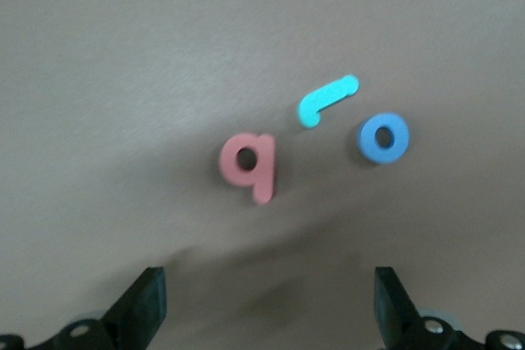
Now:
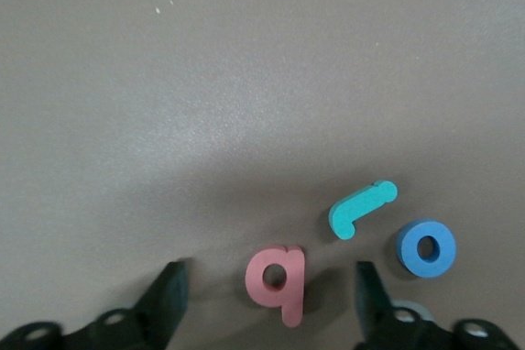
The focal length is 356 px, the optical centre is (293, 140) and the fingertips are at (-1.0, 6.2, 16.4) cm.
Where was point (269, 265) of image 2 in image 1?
[242, 148]
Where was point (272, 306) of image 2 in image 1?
[245, 185]
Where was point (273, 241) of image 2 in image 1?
[246, 129]
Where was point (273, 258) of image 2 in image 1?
[245, 142]
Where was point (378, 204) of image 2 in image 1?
[341, 95]
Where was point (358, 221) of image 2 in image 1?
[323, 110]
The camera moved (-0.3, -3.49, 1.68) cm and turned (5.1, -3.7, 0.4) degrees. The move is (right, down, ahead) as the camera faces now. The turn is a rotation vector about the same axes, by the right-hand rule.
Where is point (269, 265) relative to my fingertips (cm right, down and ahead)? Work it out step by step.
In image 1: (242, 148)
Lens distortion: small
With the camera's turn undone = (242, 148) rotated by (-5.1, 3.7, -0.4) degrees = (265, 180)
Parallax in y = 180 - 265 = -85 px
Pixels from centre = 180 - 140 = 40 px
Depth = (focal length * move down - pixels from centre * move ahead) / parallax = (356 * (-3.49) - 40 * 1.68) / (-85) = (-1242.44 - 67.2) / (-85) = -1309.64 / (-85) = 15.4 cm
Right of the camera = (x - centre x) * depth / focal length = (269 - 293) * 15.4 / 356 = -1.0 cm
Down from the camera = (y - centre y) * depth / focal length = (265 - 140) * 15.4 / 356 = 5.4 cm
From the fingertips = (right, down, depth) - fingertips = (-1.0, 5.4, 15.4) - (-1.0, 6.2, 16.4) = (0.0, -0.8, -1.0) cm
Between the fingers? yes
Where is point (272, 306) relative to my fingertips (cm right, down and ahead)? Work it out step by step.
In image 1: (245, 185)
Lens distortion: small
With the camera's turn undone = (245, 185) rotated by (-5.1, 3.7, -0.4) degrees = (268, 218)
Parallax in y = 218 - 306 = -88 px
Pixels from centre = 218 - 140 = 78 px
Depth = (focal length * move down - pixels from centre * move ahead) / parallax = (356 * (-3.49) - 78 * 1.68) / (-88) = (-1242.44 - 131.04) / (-88) = -1373.48 / (-88) = 15.6 cm
Right of the camera = (x - centre x) * depth / focal length = (272 - 293) * 15.6 / 356 = -0.9 cm
Down from the camera = (y - centre y) * depth / focal length = (306 - 140) * 15.6 / 356 = 7.3 cm
From the fingertips = (right, down, depth) - fingertips = (-0.9, 7.3, 15.6) - (-1.0, 6.2, 16.4) = (0.1, 1.1, -0.8) cm
Between the fingers? maybe
